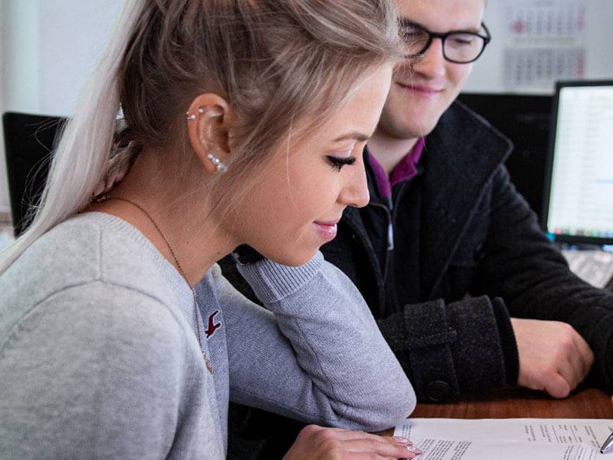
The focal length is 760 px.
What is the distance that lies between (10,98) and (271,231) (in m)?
1.80

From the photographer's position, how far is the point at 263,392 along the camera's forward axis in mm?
929

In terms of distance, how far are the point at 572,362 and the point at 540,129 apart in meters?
1.07

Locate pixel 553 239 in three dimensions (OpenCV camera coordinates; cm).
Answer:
(54, 2, 165)

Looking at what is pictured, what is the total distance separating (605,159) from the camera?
159cm

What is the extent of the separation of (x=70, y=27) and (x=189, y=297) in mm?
1581

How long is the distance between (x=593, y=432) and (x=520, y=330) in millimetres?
211

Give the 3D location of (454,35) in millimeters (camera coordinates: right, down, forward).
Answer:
(237, -311, 1217)

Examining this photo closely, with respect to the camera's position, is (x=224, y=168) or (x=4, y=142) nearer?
(x=224, y=168)

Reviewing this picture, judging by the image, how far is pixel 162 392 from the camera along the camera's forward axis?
60 cm

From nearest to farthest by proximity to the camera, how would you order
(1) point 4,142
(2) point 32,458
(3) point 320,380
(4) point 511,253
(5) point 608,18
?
(2) point 32,458 < (3) point 320,380 < (1) point 4,142 < (4) point 511,253 < (5) point 608,18

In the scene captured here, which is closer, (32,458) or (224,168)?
(32,458)

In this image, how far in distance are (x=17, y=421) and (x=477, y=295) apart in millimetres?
1054

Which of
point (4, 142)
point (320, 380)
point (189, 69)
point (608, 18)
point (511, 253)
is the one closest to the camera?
point (189, 69)

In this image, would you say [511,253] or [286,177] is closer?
[286,177]

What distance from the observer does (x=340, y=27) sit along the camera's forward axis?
28.3 inches

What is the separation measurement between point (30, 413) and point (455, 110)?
3.46 ft

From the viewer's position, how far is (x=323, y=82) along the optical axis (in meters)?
0.71

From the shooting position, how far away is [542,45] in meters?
3.52

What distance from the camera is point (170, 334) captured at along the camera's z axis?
24.2 inches

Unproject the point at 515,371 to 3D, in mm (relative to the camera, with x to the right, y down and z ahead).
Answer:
(267, 181, 968)

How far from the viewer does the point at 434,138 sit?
1.36m

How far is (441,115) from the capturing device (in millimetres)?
1363
